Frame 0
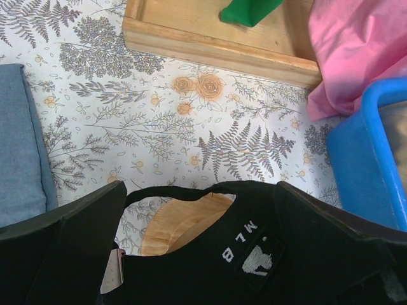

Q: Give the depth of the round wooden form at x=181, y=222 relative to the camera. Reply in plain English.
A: Roughly 12.4 inches from the viewpoint.
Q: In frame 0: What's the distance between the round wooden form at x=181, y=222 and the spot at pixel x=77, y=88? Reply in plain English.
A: Around 9.4 inches.
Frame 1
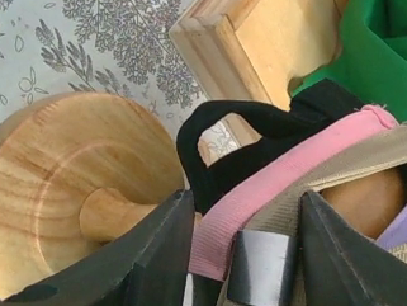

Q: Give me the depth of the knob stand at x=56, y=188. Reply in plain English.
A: 11.4 inches, roughly.
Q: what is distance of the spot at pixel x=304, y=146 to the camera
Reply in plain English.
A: It's roughly 6.3 inches from the lens.
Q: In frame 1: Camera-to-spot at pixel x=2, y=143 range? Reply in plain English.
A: The spot at pixel x=2, y=143 sits about 10.7 inches away.
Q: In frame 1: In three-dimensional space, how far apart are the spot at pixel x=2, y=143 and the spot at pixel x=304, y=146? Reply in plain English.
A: Looks like 7.1 inches.
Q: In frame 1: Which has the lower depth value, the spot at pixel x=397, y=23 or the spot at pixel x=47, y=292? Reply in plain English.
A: the spot at pixel x=47, y=292
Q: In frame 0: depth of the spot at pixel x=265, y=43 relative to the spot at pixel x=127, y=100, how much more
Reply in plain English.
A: Approximately 2.3 inches.
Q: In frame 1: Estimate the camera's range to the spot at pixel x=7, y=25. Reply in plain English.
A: Approximately 11.4 inches.
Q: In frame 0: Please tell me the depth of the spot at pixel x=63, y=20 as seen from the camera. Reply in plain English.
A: Roughly 14.4 inches.
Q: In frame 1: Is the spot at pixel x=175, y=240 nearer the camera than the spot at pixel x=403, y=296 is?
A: No.
